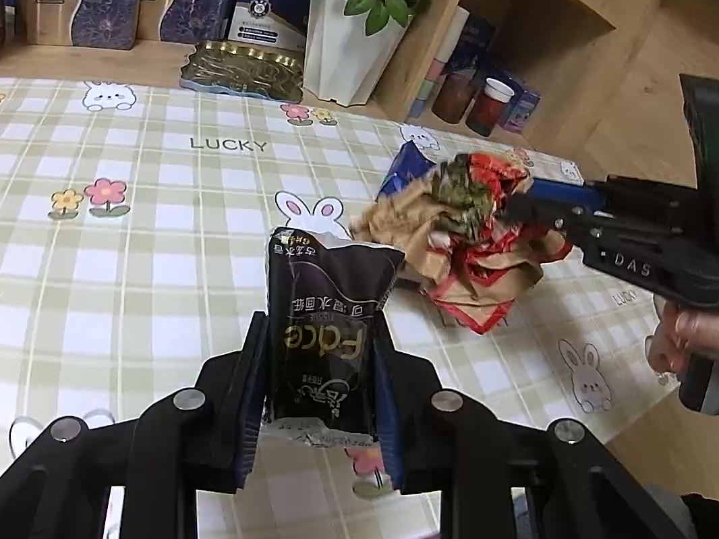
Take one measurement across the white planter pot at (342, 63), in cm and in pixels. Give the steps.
Actual size ≈ 14.0 cm
Edges: (306, 37), (382, 71)
Size in the image = √((382 - 306)² + (71 - 37)²) = 83 px
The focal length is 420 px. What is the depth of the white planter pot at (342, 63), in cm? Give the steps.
Distance from the camera = focal length · actual size / size in the image = 420 · 14.0 / 83 = 70.8 cm
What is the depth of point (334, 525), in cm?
20.9
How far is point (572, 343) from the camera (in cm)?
39.8
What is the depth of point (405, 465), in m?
0.063
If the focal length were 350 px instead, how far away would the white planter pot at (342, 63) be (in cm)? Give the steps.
Distance from the camera = focal length · actual size / size in the image = 350 · 14.0 / 83 = 59.0 cm
